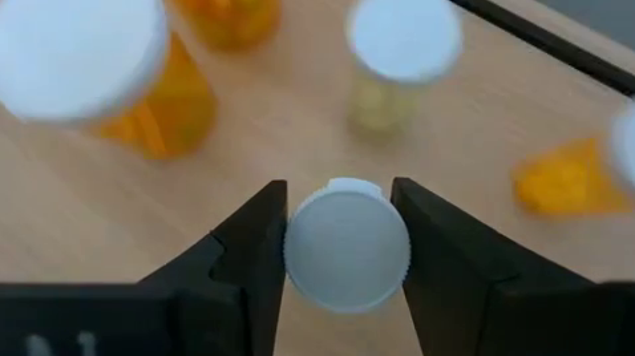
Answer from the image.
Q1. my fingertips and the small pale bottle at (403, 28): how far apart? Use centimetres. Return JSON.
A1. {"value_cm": 4.4}

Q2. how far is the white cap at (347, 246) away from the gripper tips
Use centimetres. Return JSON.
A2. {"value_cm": 2.2}

